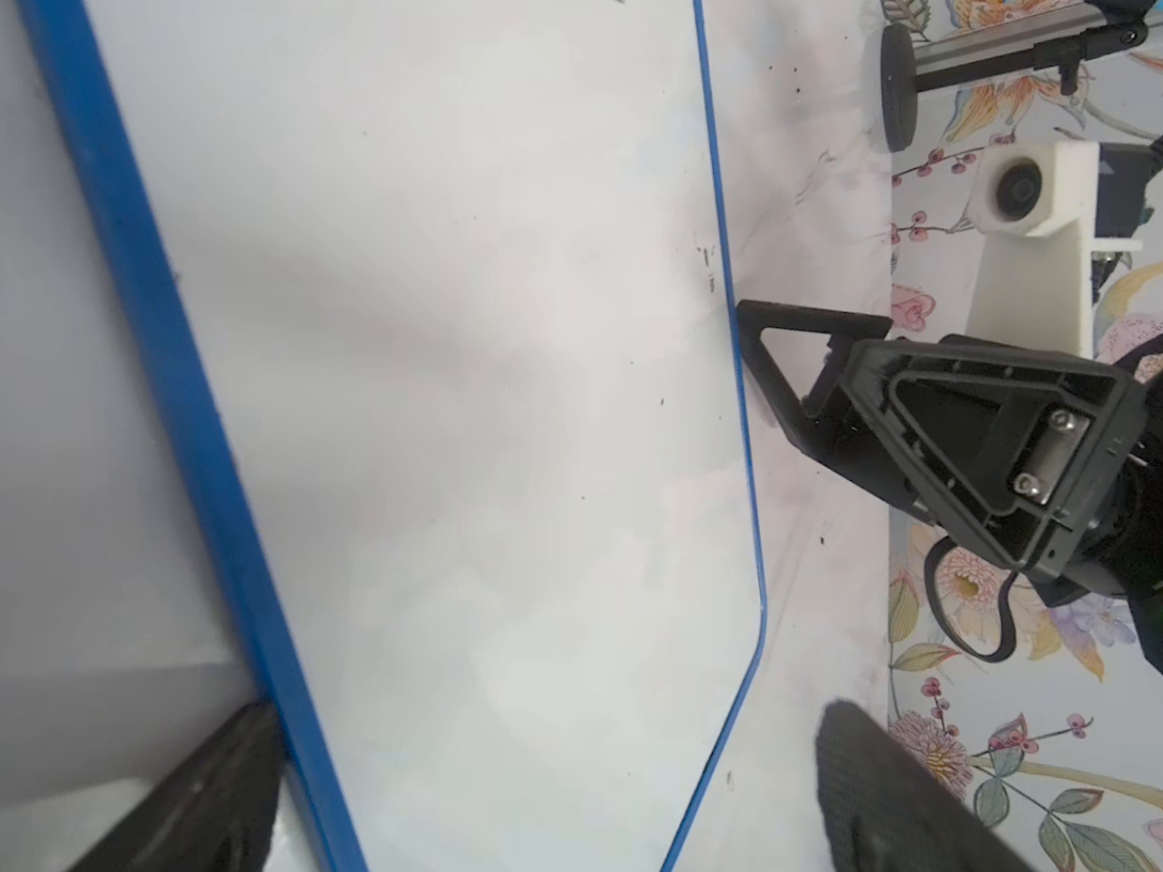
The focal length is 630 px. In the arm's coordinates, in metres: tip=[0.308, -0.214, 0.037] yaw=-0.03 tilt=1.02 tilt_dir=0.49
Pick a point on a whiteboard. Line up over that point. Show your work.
Whiteboard: at (439, 322)
Spot straight below the gripper: (395, 676)
Error right in the picture ~ 0.011 m
Error up in the picture ~ 0.060 m
Picture right, in the arm's axes = (cos(yaw), sin(yaw)) = (cos(-0.03), sin(-0.03)) = (1.000, -0.030)
Picture up, in the arm's axes = (-sin(yaw), cos(yaw)) = (0.030, 1.000)
Move = error right * picture right + error up * picture up = 0.011 * (1.000, -0.030) + 0.060 * (0.030, 1.000) = (0.013, 0.060) m
New position = tip + move = (0.308, -0.214) + (0.013, 0.060) = (0.321, -0.154) m
Distance to move = sqrt(0.013**2 + 0.060**2) = 0.061 m
Lined up before the move (within 0.02 m)? 0.061 >= 0.02, so no
